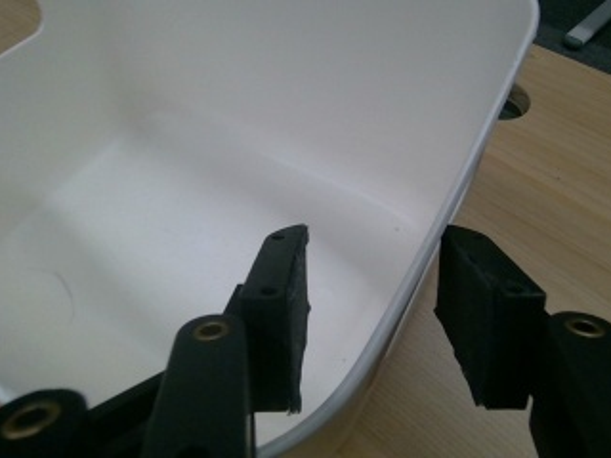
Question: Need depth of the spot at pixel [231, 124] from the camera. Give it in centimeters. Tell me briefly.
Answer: Roughly 29.2 cm from the viewpoint.

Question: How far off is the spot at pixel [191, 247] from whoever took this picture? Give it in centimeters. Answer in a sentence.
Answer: I'd say 25.4 cm.

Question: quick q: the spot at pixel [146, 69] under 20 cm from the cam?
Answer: No

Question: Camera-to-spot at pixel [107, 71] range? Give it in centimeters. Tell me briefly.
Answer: Approximately 27.9 cm.

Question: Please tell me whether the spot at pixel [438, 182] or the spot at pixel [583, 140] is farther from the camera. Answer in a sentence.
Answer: The spot at pixel [583, 140] is deeper.

